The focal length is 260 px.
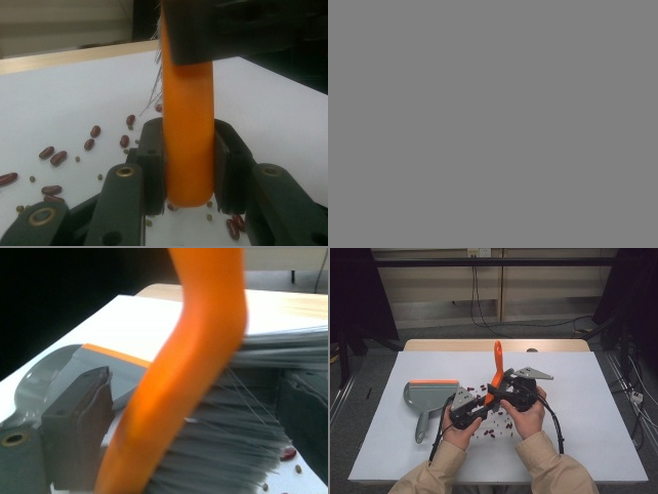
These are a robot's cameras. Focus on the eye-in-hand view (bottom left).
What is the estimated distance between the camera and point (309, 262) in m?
1.194

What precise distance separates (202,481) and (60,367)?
1.091 ft

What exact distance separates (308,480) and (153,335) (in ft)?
0.913

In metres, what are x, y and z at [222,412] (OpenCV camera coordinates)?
(0.022, 0.015, 0.094)

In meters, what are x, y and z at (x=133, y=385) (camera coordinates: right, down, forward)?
(-0.037, 0.017, 0.317)

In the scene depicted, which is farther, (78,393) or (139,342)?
(139,342)

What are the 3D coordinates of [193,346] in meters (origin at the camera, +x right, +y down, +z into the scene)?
(0.008, -0.007, 0.072)

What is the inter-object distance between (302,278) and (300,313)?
5.075ft

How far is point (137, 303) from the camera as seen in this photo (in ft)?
1.634

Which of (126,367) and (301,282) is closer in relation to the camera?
(126,367)

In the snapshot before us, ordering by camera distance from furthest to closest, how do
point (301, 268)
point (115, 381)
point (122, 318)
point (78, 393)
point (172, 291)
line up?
1. point (301, 268)
2. point (172, 291)
3. point (122, 318)
4. point (115, 381)
5. point (78, 393)

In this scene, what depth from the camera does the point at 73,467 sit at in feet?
0.239

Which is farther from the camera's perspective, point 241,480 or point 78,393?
point 241,480

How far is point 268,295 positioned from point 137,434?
1.382 feet

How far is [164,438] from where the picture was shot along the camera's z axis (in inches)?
3.19

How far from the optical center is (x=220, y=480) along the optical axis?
10.5 cm

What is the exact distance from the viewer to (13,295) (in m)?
0.624

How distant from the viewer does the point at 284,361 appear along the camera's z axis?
8.8cm

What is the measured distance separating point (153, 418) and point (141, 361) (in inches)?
10.79

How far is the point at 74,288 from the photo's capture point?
2.499 ft

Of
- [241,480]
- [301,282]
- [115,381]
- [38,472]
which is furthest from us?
[301,282]

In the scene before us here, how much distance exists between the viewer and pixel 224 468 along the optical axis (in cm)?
10.4

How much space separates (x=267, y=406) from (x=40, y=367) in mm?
349
